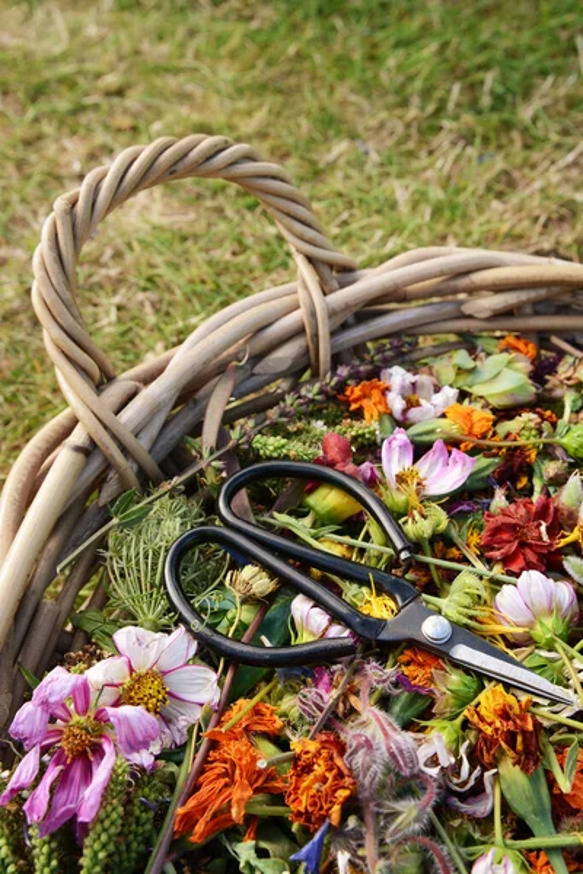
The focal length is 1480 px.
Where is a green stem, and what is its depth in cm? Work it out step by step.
Pixel: (159, 494)
Endpoints: (57, 565), (268, 421)
Span in the image = sqrt((268 - 57)^2 + (565 - 421)^2) = 255 px
Actual span ≈ 11.0 cm
Depth = focal length * actual span / span in the image = 1480 * 11.0 / 255 = 63.8 cm
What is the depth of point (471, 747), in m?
0.567
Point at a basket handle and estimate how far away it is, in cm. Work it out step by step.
Pixel: (111, 195)
Endpoints: (50, 356), (283, 169)
Span in the image = sqrt((283 - 50)^2 + (356 - 169)^2) = 299 px
Actual span ≈ 12.9 cm
Depth = focal length * actual span / span in the image = 1480 * 12.9 / 299 = 63.9 cm
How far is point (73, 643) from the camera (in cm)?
62.0
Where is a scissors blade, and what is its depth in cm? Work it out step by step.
Pixel: (467, 650)
Endpoints: (389, 619), (573, 699)
Span in the image = sqrt((573 - 389)^2 + (699 - 619)^2) = 201 px
Actual span ≈ 7.9 cm
Depth = focal length * actual span / span in the image = 1480 * 7.9 / 201 = 58.2 cm
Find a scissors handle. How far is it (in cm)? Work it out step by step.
Pixel: (282, 573)
Endpoints: (165, 564), (354, 646)
Span in the image = sqrt((354 - 165)^2 + (646 - 564)^2) = 206 px
Actual span ≈ 8.2 cm
Depth = focal length * actual span / span in the image = 1480 * 8.2 / 206 = 58.9 cm
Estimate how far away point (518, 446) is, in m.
0.662
